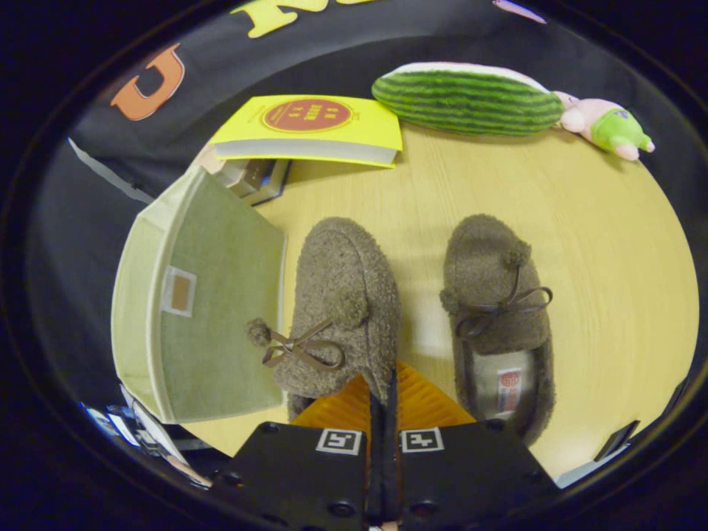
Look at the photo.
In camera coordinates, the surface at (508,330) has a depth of 5 inches.
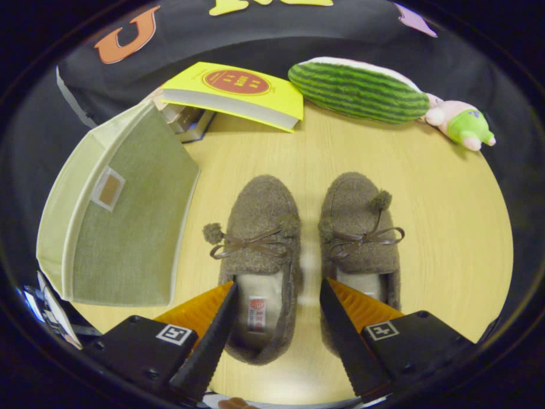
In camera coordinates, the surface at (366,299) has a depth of 4 inches.
